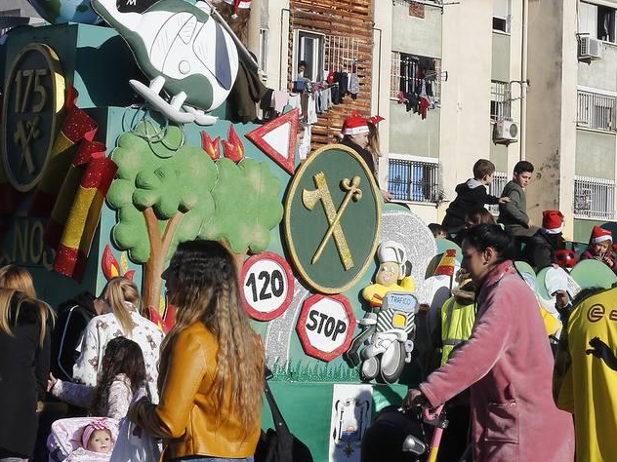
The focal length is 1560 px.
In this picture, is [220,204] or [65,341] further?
[220,204]

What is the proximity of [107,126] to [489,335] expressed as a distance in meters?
5.71

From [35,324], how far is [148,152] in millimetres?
3699

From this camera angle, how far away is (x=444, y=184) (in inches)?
1609

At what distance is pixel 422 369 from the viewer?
11231 mm

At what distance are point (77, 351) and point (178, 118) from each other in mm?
3064

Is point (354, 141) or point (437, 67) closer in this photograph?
point (354, 141)

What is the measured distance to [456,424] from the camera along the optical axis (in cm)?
882

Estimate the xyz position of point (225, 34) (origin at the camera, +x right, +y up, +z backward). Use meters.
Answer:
(-0.66, 1.56, -12.38)

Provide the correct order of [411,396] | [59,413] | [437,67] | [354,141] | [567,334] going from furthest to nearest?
1. [437,67]
2. [354,141]
3. [59,413]
4. [411,396]
5. [567,334]

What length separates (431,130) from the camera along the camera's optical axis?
4056 centimetres

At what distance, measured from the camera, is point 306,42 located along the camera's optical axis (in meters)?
37.9

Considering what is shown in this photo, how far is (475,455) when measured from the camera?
6968mm

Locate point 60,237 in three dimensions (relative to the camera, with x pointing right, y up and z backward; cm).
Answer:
(-189, -5, -1197)

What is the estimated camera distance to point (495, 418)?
6893mm

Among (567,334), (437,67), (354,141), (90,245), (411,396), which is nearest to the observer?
(567,334)

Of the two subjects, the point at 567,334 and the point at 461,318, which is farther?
the point at 461,318

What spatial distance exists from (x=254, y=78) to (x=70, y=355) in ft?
11.1

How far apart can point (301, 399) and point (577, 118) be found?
3323 cm

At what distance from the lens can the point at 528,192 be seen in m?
44.1

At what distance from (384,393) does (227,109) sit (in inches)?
106

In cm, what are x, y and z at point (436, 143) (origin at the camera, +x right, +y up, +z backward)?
(335, 228, -4071)

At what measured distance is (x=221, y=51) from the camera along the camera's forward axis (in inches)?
485
